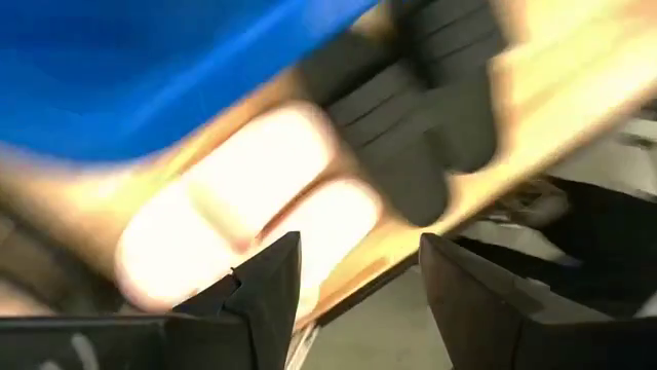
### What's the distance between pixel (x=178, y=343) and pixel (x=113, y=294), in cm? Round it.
Around 37 centimetres, point to point.

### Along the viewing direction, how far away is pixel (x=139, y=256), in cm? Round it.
Approximately 32 centimetres.

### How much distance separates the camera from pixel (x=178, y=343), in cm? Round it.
Looks like 4 centimetres.

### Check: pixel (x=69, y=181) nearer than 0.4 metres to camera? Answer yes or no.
yes

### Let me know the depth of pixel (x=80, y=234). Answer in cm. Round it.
Its depth is about 31 centimetres.

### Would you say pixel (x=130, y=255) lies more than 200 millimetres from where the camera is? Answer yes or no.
yes

